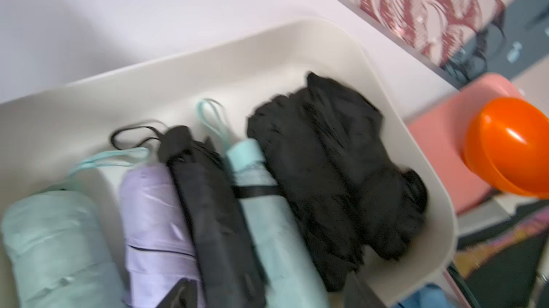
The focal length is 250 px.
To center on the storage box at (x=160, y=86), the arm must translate left.
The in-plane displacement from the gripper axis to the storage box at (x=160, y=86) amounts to 11 centimeters to the left and 3 centimeters up.
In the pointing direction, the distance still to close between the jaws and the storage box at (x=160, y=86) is 18 centimeters.
